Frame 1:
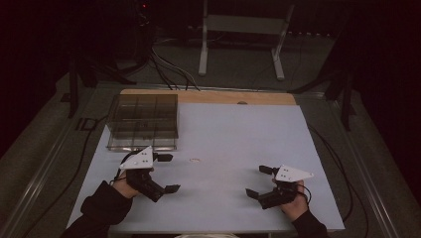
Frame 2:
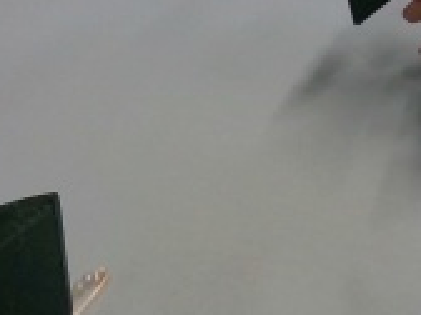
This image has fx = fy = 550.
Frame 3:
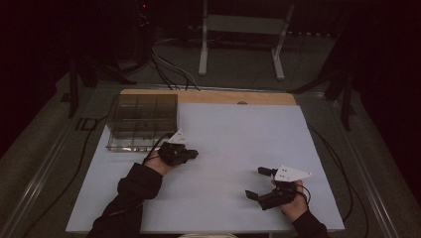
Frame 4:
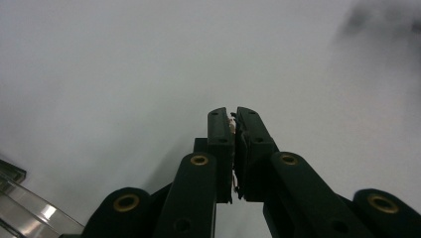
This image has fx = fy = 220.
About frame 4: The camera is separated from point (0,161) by 13.5 centimetres.
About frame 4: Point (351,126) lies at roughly 17.0 centimetres from the camera.
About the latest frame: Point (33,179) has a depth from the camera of 13.2 centimetres.
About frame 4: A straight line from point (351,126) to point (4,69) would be 28.2 centimetres long.
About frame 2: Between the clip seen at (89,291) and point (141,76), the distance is 18.4 centimetres.
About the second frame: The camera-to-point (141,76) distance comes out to 39.0 centimetres.
